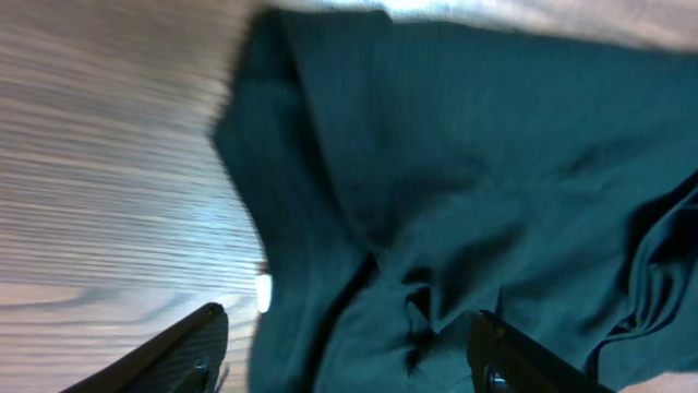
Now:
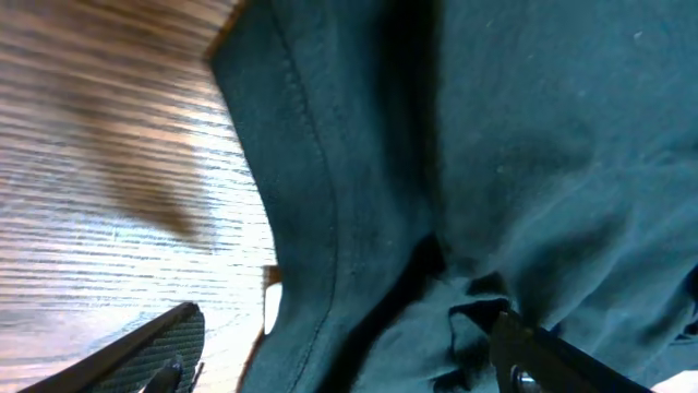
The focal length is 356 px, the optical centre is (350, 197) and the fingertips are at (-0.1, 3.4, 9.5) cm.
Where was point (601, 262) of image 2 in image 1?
[510, 259]
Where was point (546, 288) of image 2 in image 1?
[463, 277]
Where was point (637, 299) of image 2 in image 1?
[571, 294]
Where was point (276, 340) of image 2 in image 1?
[271, 318]
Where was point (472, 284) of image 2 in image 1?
[405, 276]
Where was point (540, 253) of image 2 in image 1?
[460, 251]
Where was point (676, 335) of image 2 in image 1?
[613, 326]
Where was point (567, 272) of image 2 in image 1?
[478, 265]
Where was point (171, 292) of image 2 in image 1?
[197, 279]
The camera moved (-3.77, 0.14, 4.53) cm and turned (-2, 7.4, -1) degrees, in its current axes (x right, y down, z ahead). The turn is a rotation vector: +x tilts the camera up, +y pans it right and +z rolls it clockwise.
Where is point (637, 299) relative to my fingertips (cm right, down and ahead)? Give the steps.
Same point in image 1: (571, 294)
Lens distortion: small
Corrected for the turn = (571, 294) rotated by (2, -7.4, 1) degrees = (509, 278)
Shift in x = 509 - 637 = -128 px
Pixels from centre = 509 - 350 = 159 px
Depth = (focal length * move right - pixels from centre * move ahead) / shift = (356 * (-3.77) - 159 * 4.53) / (-128) = (-1342.12 - 720.27) / (-128) = -2062.39 / (-128) = 16.1 cm
Right of the camera ≈ 13.2 cm
Down from the camera ≈ 4.7 cm
Offset = (right, down, depth) - fingertips = (13.2, 4.7, 16.1) - (-0.1, 3.4, 9.5) = (13.3, 1.3, 6.6) cm
Between the fingers? no
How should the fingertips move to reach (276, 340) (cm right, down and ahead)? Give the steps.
Same point in image 1: (271, 318)
Lens distortion: small
Corrected for the turn = (271, 318) rotated by (2, -7.4, 1) degrees = (220, 307)
Shift in x = 220 - 276 = -56 px
Pixels from centre = 220 - 350 = -130 px
Depth = (focal length * move right - pixels from centre * move ahead) / shift = (356 * (-3.77) - (-130) * 4.53) / (-56) = (-1342.12 - (-588.9)) / (-56) = -753.22 / (-56) = 13.5 cm
Right of the camera = (x - centre x) * depth / focal length = (276 - 350) * 13.5 / 356 = -2.8 cm
Down from the camera = (y - centre y) * depth / focal length = (340 - 197) * 13.5 / 356 = 5.4 cm
Offset = (right, down, depth) - fingertips = (-2.8, 5.4, 13.5) - (-0.1, 3.4, 9.5) = (-2.7, 2.0, 4.0) cm
Between the fingers? no
